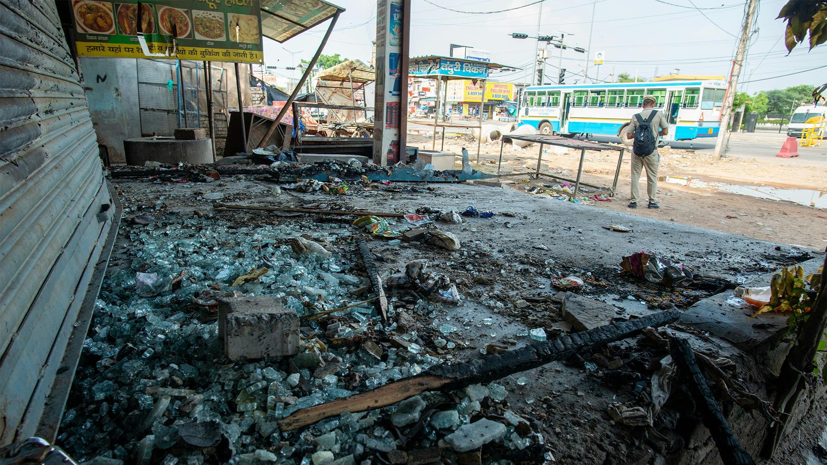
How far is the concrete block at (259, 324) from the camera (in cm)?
177.2
